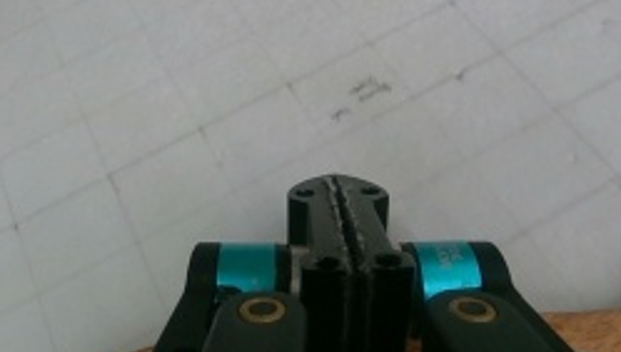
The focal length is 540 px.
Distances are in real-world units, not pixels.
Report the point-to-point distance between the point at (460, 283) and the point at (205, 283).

~3.5 centimeters

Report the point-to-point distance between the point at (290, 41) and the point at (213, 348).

~9.9 centimeters

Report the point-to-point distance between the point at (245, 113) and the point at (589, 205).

~7.8 centimeters

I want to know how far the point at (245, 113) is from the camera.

About 13.1 centimeters.

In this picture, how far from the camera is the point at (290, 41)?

Maybe 14.1 centimeters.

